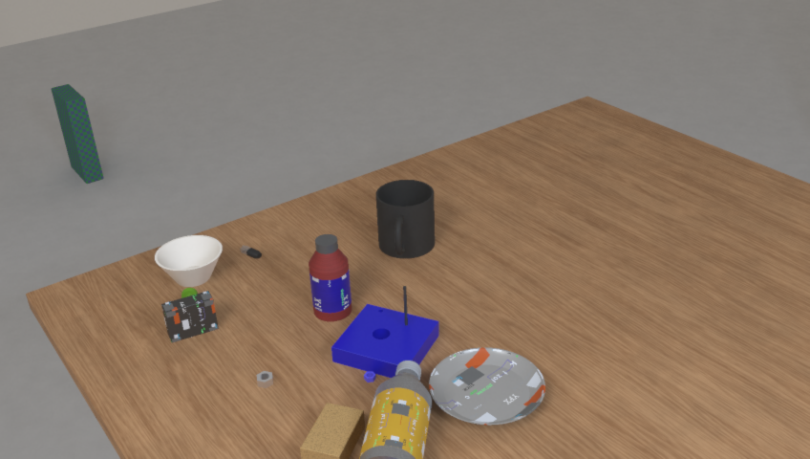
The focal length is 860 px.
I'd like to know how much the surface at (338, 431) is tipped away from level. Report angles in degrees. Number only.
0

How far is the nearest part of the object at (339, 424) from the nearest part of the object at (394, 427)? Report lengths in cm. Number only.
1.1

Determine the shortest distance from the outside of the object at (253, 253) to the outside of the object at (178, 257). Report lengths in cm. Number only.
5.1

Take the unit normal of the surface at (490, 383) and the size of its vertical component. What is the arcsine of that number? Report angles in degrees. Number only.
90

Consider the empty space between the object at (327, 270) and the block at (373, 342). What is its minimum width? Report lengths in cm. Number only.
2.7

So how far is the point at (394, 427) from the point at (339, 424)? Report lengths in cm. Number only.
9.0

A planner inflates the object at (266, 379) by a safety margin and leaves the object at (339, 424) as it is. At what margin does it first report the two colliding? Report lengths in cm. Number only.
9.9

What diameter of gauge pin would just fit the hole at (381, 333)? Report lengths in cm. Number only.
2.3

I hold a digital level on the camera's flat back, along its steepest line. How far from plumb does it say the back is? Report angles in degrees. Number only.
31

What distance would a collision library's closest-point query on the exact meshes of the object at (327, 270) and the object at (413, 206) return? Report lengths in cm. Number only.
10.2

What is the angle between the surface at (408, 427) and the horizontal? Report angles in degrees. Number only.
31

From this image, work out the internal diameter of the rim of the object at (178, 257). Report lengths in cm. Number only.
9.1

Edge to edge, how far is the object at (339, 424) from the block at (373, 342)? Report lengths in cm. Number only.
9.0

